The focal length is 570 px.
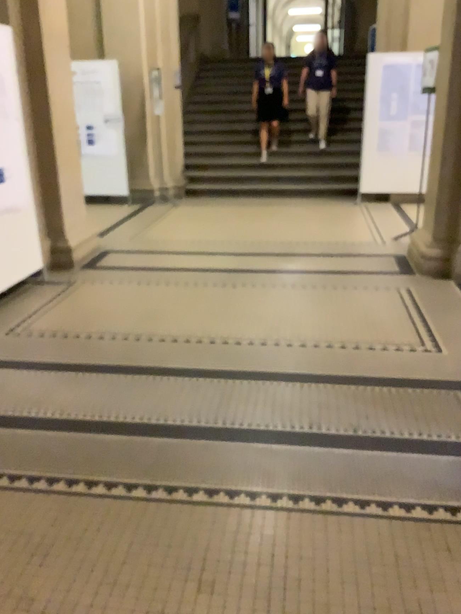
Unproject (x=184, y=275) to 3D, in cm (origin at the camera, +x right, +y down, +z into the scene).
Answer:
(-39, -27, 488)

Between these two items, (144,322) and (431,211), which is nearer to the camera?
(144,322)

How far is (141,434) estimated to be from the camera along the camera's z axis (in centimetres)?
258

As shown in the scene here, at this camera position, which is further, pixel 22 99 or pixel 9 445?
pixel 22 99

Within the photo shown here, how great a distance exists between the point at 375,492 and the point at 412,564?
0.36 m

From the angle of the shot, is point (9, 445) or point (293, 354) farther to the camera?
point (293, 354)

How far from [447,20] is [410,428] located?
334 centimetres

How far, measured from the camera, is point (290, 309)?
13.4ft

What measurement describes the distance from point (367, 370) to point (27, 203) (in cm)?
286

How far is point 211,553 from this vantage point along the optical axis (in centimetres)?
189

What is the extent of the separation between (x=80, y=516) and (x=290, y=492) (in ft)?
2.56

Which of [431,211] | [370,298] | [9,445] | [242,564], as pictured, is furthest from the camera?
[431,211]

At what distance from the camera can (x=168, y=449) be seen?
96.8 inches

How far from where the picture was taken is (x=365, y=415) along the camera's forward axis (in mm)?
2720

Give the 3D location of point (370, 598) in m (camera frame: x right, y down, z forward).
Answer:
(0.42, 0.87, 1.72)

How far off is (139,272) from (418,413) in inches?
114

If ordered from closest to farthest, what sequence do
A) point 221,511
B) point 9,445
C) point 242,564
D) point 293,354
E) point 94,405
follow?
point 242,564
point 221,511
point 9,445
point 94,405
point 293,354

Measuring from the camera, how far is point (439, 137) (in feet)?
15.0

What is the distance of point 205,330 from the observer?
147 inches

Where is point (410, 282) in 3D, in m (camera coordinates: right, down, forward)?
(1.45, -0.19, 4.63)

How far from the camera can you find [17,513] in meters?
2.09

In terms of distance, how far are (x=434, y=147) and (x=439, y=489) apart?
128 inches

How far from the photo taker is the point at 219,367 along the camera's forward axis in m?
3.23
